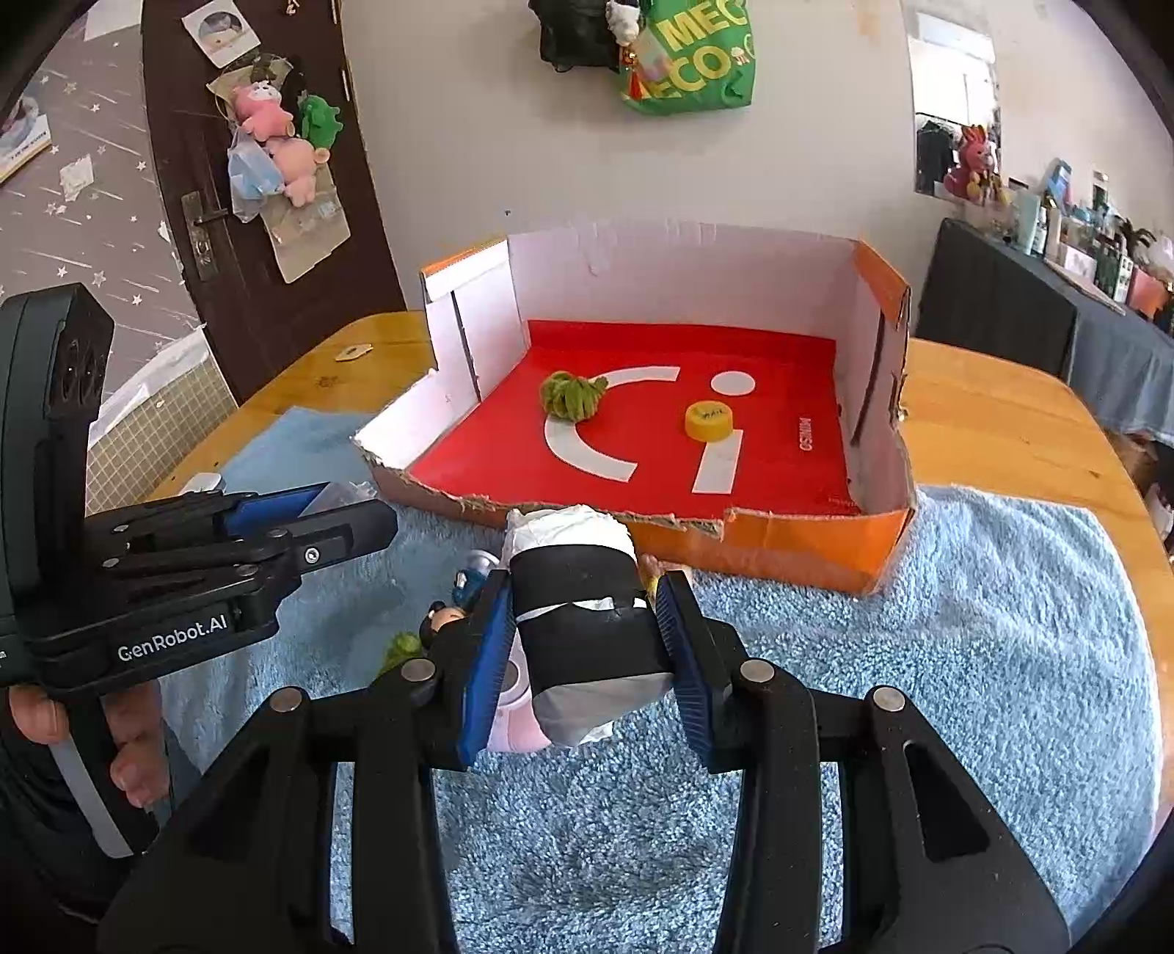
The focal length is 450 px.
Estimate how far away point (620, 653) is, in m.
0.092
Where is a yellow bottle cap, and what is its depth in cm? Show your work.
Pixel: (706, 419)
Edge pixels: (684, 421), (732, 421)
Size in the image = 732 - 684 = 48 px
Physical size ≈ 2.9 cm
Distance = focal length × physical size / size in the image = 450 × 2.9 / 48 = 27.2 cm
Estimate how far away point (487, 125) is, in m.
1.059
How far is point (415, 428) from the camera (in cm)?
27.9
